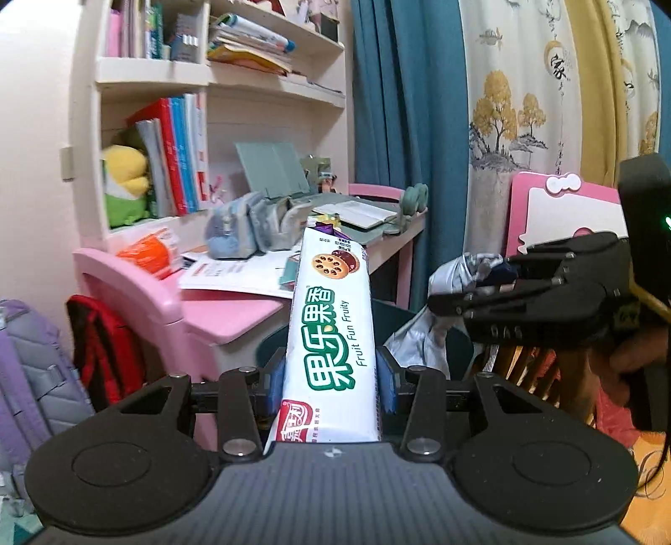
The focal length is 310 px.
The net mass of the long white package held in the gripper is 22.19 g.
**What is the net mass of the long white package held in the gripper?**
22.19 g

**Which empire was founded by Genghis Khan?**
The Mongol Empire

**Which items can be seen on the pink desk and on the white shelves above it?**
Books, papers, pouches, an orange packet and a yellow and green soft toy can be seen there.

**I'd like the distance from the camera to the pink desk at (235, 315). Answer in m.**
0.420 m

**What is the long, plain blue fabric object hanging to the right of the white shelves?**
It is a curtain.

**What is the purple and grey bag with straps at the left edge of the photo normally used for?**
It is normally used for carrying books and personal belongings on one's back.

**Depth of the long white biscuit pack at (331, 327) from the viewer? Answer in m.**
0.124 m

